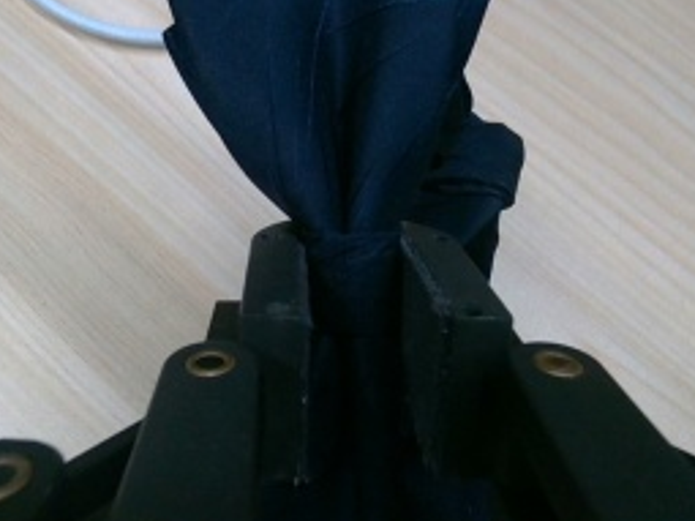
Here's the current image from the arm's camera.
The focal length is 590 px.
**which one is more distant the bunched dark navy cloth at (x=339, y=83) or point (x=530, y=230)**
Probably point (x=530, y=230).

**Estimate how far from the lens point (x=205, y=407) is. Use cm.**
It's about 6.3 centimeters away.

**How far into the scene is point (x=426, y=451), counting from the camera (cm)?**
It's about 8.3 centimeters away.

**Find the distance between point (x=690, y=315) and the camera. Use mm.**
222 millimeters.

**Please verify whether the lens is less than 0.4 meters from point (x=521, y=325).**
yes

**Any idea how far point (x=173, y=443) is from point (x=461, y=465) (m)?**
Approximately 0.041 meters.

